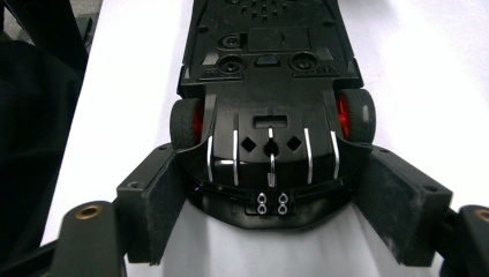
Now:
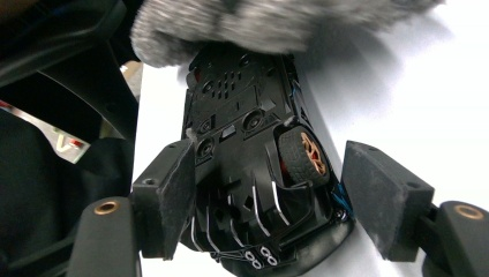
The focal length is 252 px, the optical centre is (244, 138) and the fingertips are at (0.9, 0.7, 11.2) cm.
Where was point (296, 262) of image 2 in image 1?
[296, 216]
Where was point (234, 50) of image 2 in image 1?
out of view
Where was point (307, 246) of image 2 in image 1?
[309, 204]
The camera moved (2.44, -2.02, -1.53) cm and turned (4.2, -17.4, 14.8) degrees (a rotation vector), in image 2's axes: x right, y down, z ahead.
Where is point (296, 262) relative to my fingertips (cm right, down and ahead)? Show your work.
Same point in image 1: (296, 216)
Lens distortion: small
Without the rotation = (296, 216) rotated by (-4.2, 17.4, -14.8) degrees = (411, 219)
Parallax in x = 411 - 296 = 115 px
Pixels from centre = 411 - 244 = 167 px
Depth = (focal length * move right - pixels from centre * move ahead) / parallax = (252 * 2.44 - 167 * (-1.53)) / 115 = (614.88 - (-255.51)) / 115 = 870.39 / 115 = 7.6 cm
Right of the camera = (x - centre x) * depth / focal length = (296 - 244) * 7.6 / 252 = 1.6 cm
Down from the camera = (y - centre y) * depth / focal length = (262 - 138) * 7.6 / 252 = 3.7 cm
From the fingertips = (right, down, depth) - fingertips = (1.6, 3.7, 7.6) - (0.9, 0.7, 11.2) = (0.7, 3.0, -3.6) cm
If I closed now, would that point be between the fingertips? no
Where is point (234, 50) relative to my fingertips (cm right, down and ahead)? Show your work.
Same point in image 1: out of view, so can't triangulate
Depth by eye ~ 14.5 cm
Right of the camera = (x - centre x) * depth / focal length = (234 - 244) * 14.5 / 252 = -0.6 cm
Down from the camera = (y - centre y) * depth / focal length = (50 - 138) * 14.5 / 252 = -5.1 cm
From the fingertips = (right, down, depth) - fingertips = (-0.6, -5.1, 14.5) - (0.9, 0.7, 11.2) = (-1.5, -5.8, 3.3) cm
If I closed now, would that point be between the fingertips? no
